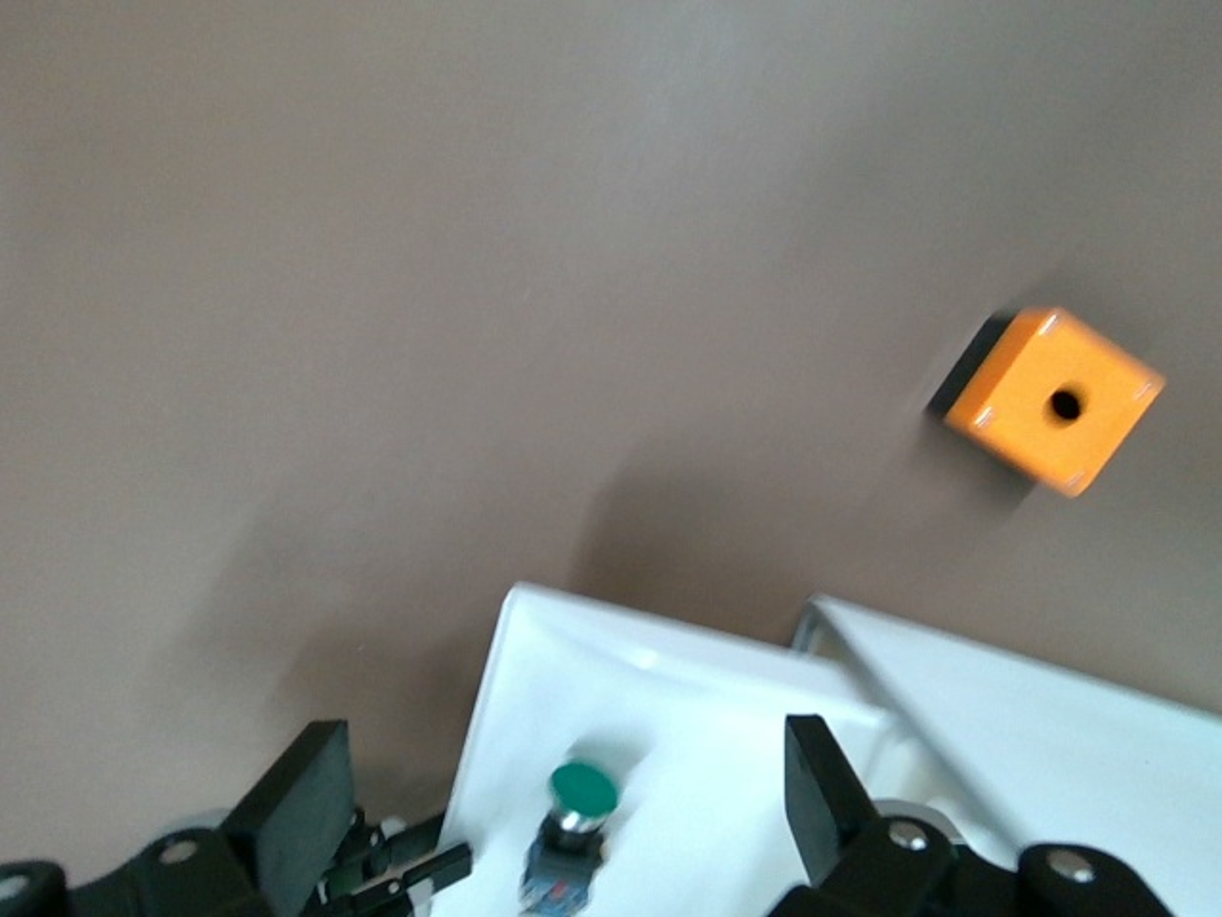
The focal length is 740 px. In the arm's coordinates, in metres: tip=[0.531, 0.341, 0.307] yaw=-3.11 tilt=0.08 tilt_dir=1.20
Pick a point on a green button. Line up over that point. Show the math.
Green button: pixel (583, 791)
Spot straight below the gripper: (609, 463)
Gap right in the image ≈ -0.012 m
Gap up in the image ≈ -0.149 m
Image right, in the arm's axes = (cos(yaw), sin(yaw)) = (cos(-3.11), sin(-3.11)) = (-1.000, -0.032)
Image up, in the arm's axes = (-sin(yaw), cos(yaw)) = (0.032, -1.000)
Move = gap right * image right + gap up * image up = -0.012 * (-1.000, -0.032) + (-0.149) * (0.032, -1.000) = (0.007, 0.149) m
New position = tip + move = (0.531, 0.341) + (0.007, 0.149) = (0.538, 0.490) m
Length of the move = sqrt(0.007^2 + 0.149^2) = 0.149 m
Lined up before moving (within 0.02 m)? 0.149 >= 0.02, so no
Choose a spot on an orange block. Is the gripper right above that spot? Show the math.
Orange block: pixel (1041, 390)
Spot straight below the gripper: (609, 463)
Gap right in the image ≈ 0.237 m
Gap up in the image ≈ 0.052 m
Image right, in the arm's axes = (cos(yaw), sin(yaw)) = (cos(-3.11), sin(-3.11)) = (-1.000, -0.032)
Image up, in the arm's axes = (-sin(yaw), cos(yaw)) = (0.032, -1.000)
Move = gap right * image right + gap up * image up = 0.237 * (-1.000, -0.032) + 0.052 * (0.032, -1.000) = (-0.235, -0.060) m
New position = tip + move = (0.531, 0.341) + (-0.235, -0.060) = (0.296, 0.281) m
Length of the move = sqrt((-0.235)^2 + (-0.060)^2) = 0.243 m
Lined up (within 0.02 m)? 0.243 >= 0.02, so no
